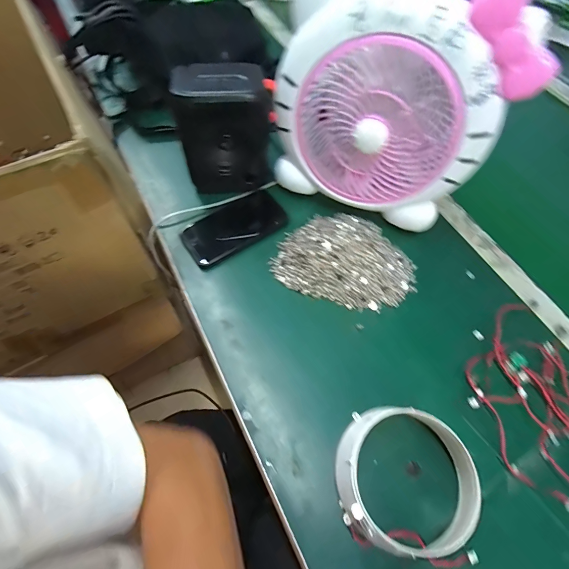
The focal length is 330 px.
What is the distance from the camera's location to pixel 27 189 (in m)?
0.333

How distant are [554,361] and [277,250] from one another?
0.370 m

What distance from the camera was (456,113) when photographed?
13.43 inches

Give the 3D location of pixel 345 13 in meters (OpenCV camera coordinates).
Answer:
(0.060, -0.266, 0.323)

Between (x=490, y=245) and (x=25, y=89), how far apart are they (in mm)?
1053

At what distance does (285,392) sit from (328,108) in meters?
0.333

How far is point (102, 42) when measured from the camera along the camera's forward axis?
0.540m

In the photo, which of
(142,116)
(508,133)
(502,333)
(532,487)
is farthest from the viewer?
(508,133)

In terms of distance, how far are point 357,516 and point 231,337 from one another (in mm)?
220

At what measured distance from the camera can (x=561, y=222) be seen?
0.983 meters

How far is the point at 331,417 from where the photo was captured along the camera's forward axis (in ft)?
1.186

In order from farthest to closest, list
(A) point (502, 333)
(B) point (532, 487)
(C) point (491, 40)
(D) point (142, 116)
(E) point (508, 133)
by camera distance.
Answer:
(E) point (508, 133), (D) point (142, 116), (A) point (502, 333), (B) point (532, 487), (C) point (491, 40)

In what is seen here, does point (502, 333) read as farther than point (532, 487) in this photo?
Yes

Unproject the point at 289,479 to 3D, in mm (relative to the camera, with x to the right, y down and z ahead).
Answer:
(5, 199, 335)

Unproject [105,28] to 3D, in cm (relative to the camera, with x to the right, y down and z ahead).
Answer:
(-27.9, -39.9, 51.1)

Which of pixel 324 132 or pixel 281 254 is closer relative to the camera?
pixel 324 132

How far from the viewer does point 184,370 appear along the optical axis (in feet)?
3.490

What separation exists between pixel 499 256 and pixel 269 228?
337 mm

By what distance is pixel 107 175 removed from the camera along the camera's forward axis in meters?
0.385

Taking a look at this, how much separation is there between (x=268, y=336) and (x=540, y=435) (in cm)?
32.6

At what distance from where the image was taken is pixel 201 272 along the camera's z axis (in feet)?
1.440

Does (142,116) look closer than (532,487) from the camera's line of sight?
No

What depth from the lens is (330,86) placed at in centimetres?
36.4
